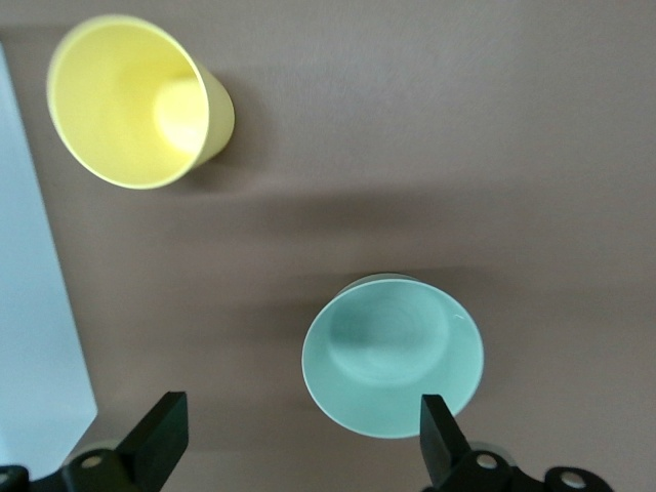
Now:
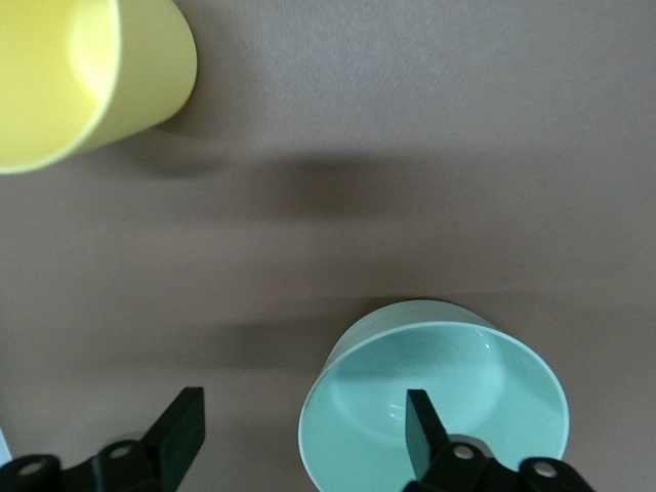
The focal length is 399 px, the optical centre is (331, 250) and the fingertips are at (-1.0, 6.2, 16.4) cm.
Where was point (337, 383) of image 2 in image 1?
[328, 335]
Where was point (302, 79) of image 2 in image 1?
[301, 127]
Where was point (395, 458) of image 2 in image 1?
[373, 393]
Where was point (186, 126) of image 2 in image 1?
[226, 157]
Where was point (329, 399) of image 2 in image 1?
[323, 346]
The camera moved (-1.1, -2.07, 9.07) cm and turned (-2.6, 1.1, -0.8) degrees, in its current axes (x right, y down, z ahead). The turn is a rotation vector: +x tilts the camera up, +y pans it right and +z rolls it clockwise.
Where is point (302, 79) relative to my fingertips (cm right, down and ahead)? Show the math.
Match in image 1: (301, 127)
Lens distortion: small
Without the rotation = (301, 127) rotated by (2.6, -1.1, 0.8) degrees = (295, 106)
Disparity in y = 106 - 79 = 27 px
Pixels from centre = 106 - 250 = -144 px
Depth = (focal length · move down - pixels from centre · move ahead) / disparity = (399 · (-2.07) - (-144) · 9.07) / 27 = (-825.93 - (-1306.08)) / 27 = 480.15 / 27 = 17.8 cm
Right of the camera = (x - centre x) · depth / focal length = (302 - 331) · 17.8 / 399 = -1.3 cm
Down from the camera = (y - centre y) · depth / focal length = (79 - 250) · 17.8 / 399 = -7.6 cm
Offset = (right, down, depth) - fingertips = (-1.3, -7.6, 17.8) - (-1.0, 6.2, 16.4) = (-0.3, -13.8, 1.4) cm
Between the fingers? no
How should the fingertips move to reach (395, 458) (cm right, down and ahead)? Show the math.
Match in image 1: (373, 393)
Lens distortion: small
Without the rotation = (373, 393) rotated by (2.6, -1.1, 0.8) degrees = (363, 373)
Disparity in y = 373 - 458 = -85 px
Pixels from centre = 373 - 250 = 123 px
Depth = (focal length · move down - pixels from centre · move ahead) / disparity = (399 · (-2.07) - 123 · 9.07) / (-85) = (-825.93 - 1115.61) / (-85) = -1941.54 / (-85) = 22.8 cm
Right of the camera ≈ 3.7 cm
Down from the camera ≈ 12.0 cm
Offset = (right, down, depth) - fingertips = (3.7, 12.0, 22.8) - (-1.0, 6.2, 16.4) = (4.7, 5.8, 6.4) cm
Between the fingers? no
